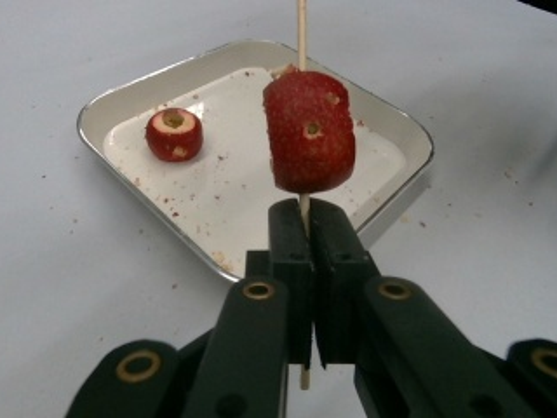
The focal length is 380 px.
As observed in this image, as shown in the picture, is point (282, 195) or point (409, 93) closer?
point (282, 195)

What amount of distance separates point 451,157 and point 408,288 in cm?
19.3

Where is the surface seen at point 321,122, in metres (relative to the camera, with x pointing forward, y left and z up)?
(0.075, -0.008, 0.017)

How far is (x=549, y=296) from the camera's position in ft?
0.586

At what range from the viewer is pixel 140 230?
0.560ft

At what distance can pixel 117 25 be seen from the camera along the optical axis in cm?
28.4

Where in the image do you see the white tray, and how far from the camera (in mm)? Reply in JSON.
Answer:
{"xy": [406, 138], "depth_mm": 225}

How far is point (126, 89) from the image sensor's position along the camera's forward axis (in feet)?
0.678

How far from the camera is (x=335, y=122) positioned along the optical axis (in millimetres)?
76

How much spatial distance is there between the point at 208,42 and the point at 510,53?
26.5cm

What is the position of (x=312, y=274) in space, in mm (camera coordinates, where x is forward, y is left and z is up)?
(75, -7, -13)

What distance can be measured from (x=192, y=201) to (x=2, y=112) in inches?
5.11

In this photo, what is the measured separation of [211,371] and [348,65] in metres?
0.281

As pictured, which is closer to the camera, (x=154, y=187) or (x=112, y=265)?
(x=112, y=265)

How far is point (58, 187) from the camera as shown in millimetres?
179

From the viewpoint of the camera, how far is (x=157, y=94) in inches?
8.71

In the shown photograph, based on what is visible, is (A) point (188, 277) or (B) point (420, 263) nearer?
(A) point (188, 277)

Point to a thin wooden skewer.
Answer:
[300,30]

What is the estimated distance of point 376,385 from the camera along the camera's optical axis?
0.215 feet
